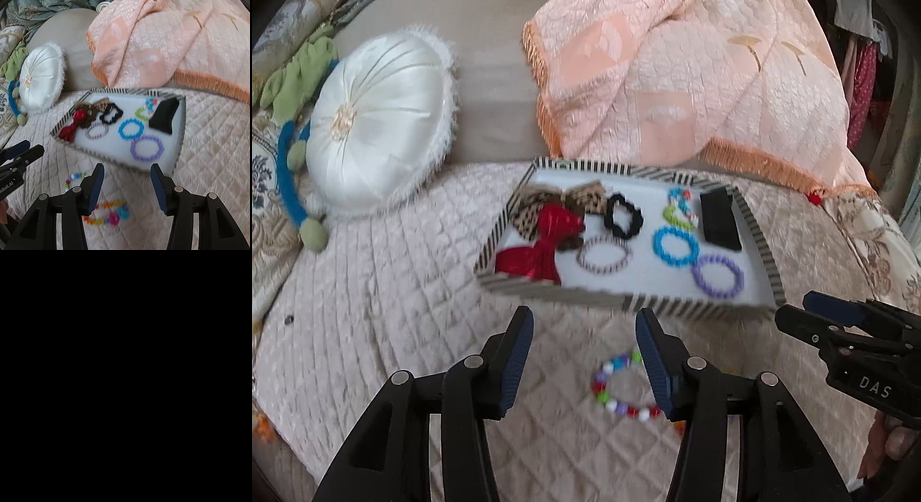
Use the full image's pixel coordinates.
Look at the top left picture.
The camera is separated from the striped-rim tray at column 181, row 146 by 0.191 m.
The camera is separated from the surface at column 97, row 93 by 0.423 m.
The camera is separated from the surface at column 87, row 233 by 0.131 m.
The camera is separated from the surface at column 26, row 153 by 0.114 m.
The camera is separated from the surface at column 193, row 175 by 0.178 m.
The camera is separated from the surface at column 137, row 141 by 0.254 m.
